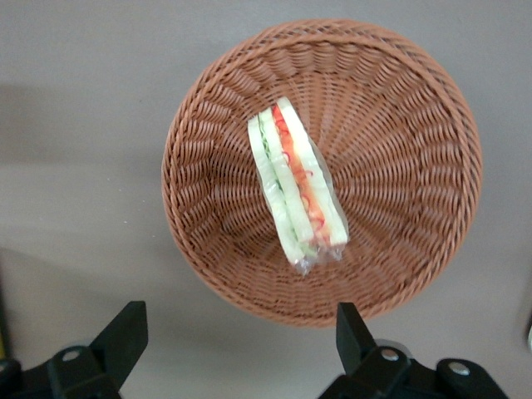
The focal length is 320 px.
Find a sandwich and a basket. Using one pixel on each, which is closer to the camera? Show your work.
Sandwich: at (297, 187), depth ≈ 25.1 cm
Basket: at (406, 166), depth ≈ 32.9 cm
Depths: 25.1 < 32.9
Answer: sandwich
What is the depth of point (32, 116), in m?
0.35
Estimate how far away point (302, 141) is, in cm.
26.5
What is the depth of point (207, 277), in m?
0.34
